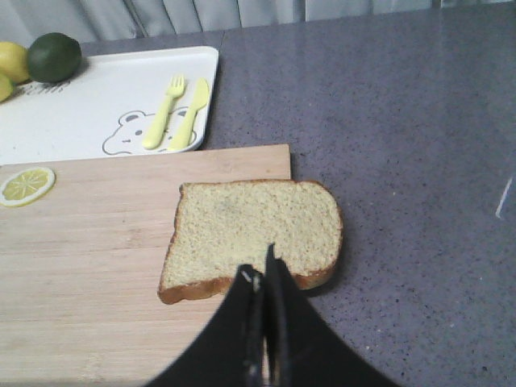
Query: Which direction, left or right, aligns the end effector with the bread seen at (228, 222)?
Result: left
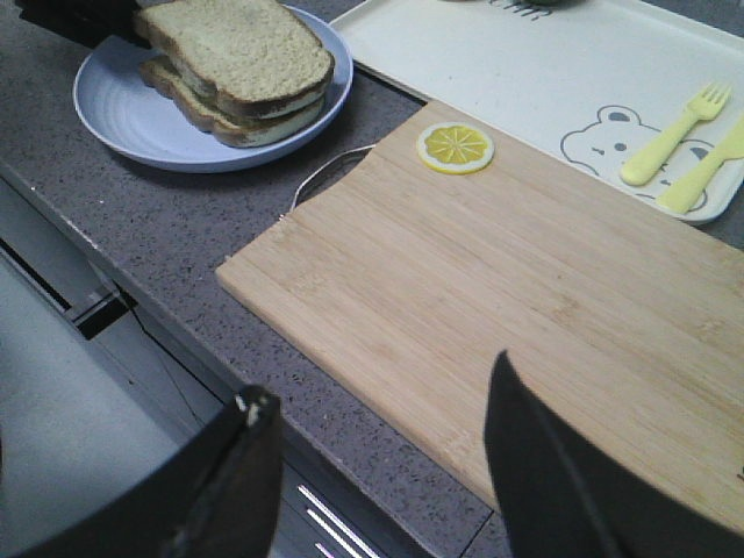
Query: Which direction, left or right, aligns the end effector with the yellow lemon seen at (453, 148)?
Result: right
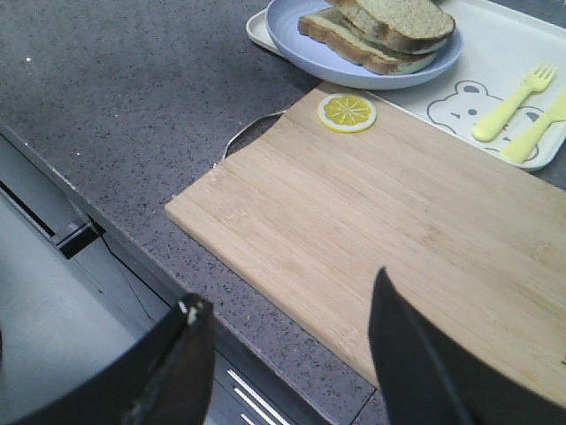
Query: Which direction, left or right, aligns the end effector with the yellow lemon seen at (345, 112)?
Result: right
